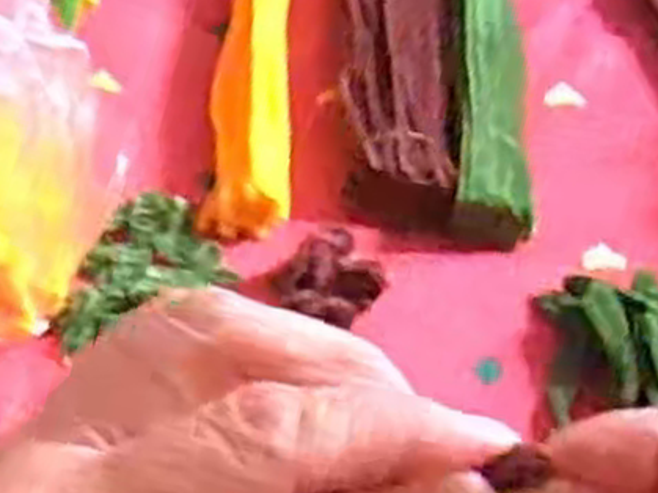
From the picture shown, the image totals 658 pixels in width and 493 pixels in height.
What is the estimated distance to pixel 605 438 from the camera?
199 millimetres

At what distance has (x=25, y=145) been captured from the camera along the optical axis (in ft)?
1.931

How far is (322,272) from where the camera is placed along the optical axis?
0.709 metres

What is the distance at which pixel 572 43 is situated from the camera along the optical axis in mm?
885

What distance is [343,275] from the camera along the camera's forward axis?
2.337ft

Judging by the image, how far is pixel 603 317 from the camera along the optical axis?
2.230ft

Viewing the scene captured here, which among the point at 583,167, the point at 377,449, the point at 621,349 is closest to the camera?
the point at 377,449

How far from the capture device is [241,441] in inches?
7.18

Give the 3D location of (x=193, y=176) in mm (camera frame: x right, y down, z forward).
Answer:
(-86, -44, 788)

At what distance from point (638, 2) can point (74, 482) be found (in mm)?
799

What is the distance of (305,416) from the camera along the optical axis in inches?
7.35

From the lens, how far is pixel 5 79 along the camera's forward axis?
56.7cm

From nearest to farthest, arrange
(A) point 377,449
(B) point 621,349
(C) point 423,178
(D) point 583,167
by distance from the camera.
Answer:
1. (A) point 377,449
2. (B) point 621,349
3. (C) point 423,178
4. (D) point 583,167

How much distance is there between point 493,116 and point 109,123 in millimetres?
244

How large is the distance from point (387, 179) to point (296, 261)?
0.255 feet

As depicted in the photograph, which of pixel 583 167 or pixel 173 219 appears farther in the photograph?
pixel 583 167

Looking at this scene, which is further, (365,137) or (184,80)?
(184,80)

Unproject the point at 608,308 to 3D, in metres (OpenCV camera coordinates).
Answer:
(0.154, 0.034, 0.682)

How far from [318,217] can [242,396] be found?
0.561m

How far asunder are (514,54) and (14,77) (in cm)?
36.3

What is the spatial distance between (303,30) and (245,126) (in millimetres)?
200

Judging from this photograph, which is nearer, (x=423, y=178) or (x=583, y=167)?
(x=423, y=178)

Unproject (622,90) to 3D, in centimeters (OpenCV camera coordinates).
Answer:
(19.9, -10.5, 84.9)
